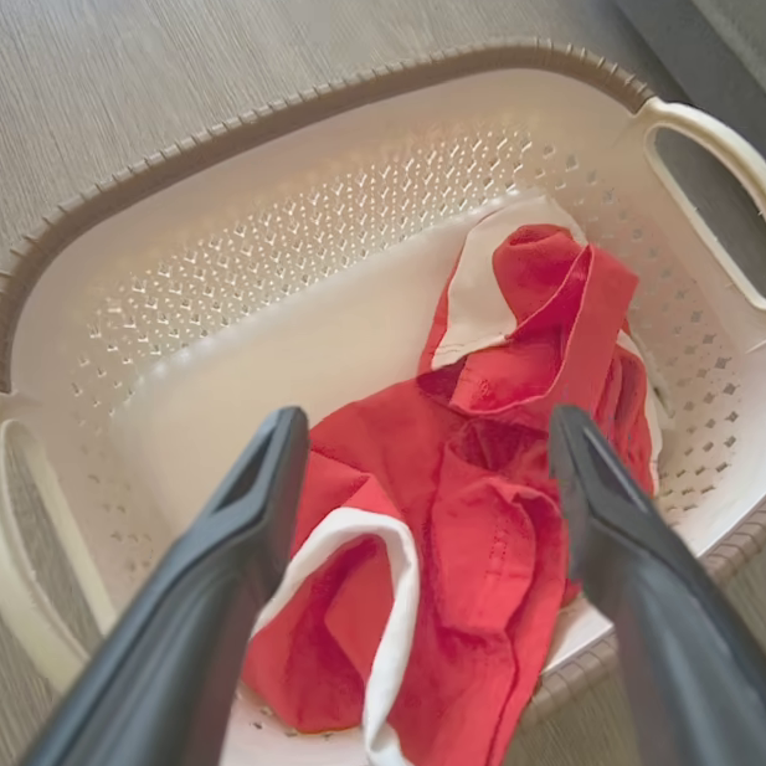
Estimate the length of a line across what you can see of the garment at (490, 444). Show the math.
Actual span ≈ 21.1 cm
Edge pixels: (336, 728), (597, 248)
Span in pixels = √((597 − 336)² + (728 − 248)²) = 546 px
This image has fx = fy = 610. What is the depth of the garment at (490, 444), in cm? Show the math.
Distance from the camera = focal length × actual span ÷ span in pixels = 610 × 21.1 ÷ 546 = 23.6 cm
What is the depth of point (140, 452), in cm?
28.0
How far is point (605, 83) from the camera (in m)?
0.28
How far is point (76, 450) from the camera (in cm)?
23.2
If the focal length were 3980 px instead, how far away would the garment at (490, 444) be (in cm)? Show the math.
Distance from the camera = focal length × actual span ÷ span in pixels = 3980 × 21.1 ÷ 546 = 153.8 cm
